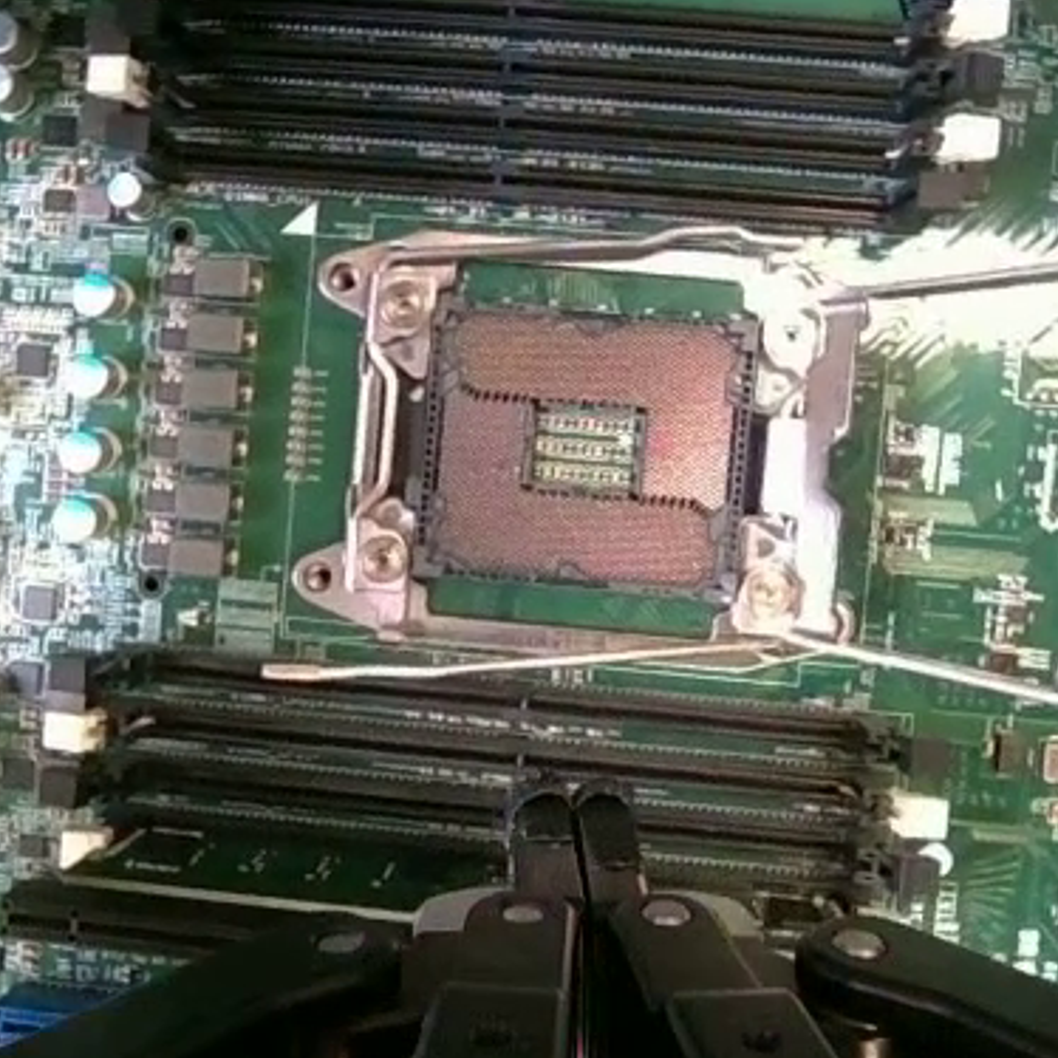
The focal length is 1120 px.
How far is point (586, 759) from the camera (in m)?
0.203
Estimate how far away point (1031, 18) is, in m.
0.200
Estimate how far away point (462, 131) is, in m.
0.203
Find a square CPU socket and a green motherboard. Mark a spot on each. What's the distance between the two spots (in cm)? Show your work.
Square CPU socket: pixel (572, 437), depth ≈ 20.5 cm
Green motherboard: pixel (1002, 459), depth ≈ 20.1 cm
Offset in the image plane ≈ 7.8 cm
Depth offset = 20.5 - 20.1 = 0.4 cm
Straight-line distance = √(offset in the image plane² + depth offset²) = √(7.8² + 0.4²) = 7.8 cm
